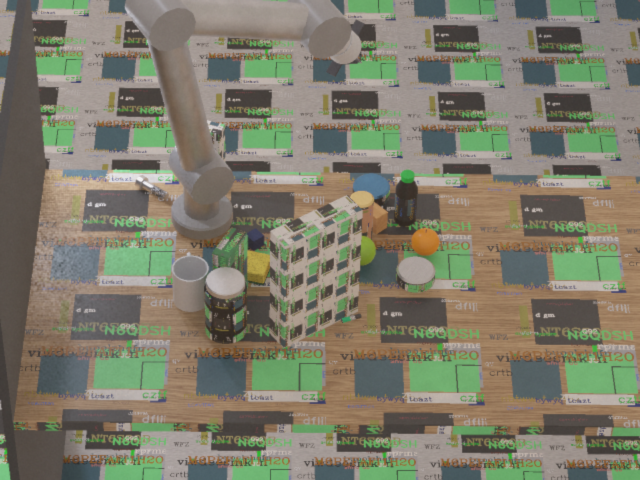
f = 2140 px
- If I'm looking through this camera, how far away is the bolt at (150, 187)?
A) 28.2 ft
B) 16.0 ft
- B)
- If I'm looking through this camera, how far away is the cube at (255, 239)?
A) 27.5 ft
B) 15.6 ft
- B)
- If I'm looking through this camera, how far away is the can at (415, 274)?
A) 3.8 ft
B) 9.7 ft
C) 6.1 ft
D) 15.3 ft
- D)
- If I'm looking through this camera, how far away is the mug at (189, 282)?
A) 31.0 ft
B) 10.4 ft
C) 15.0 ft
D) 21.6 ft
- C)
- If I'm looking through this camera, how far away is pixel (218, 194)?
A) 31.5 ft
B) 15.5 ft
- B)
